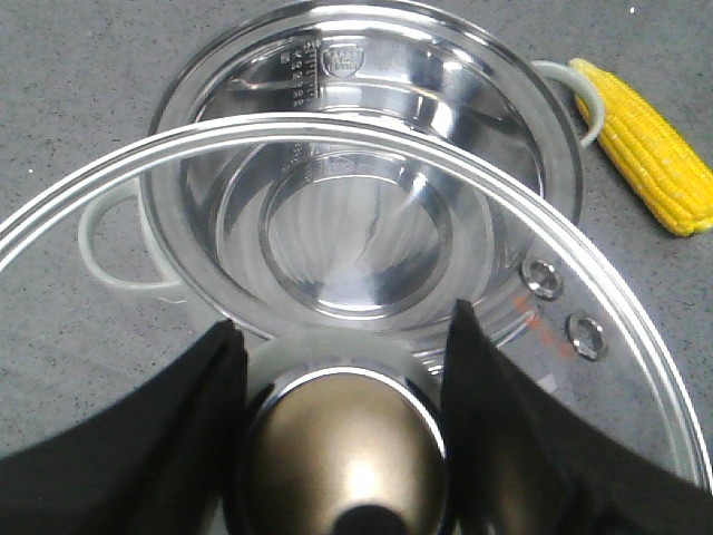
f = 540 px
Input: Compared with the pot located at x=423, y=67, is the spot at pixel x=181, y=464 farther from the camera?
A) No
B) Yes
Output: A
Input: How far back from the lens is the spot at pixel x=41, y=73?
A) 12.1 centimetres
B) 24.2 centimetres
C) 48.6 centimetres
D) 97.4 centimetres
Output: C
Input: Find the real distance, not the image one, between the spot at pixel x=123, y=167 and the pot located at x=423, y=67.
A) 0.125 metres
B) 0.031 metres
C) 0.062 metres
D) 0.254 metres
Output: D
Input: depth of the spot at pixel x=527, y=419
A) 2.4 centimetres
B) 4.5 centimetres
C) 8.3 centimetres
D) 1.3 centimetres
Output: C
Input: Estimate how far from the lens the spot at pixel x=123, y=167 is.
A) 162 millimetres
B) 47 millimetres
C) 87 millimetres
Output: A
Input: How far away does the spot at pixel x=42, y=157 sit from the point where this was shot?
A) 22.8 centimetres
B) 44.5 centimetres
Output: B
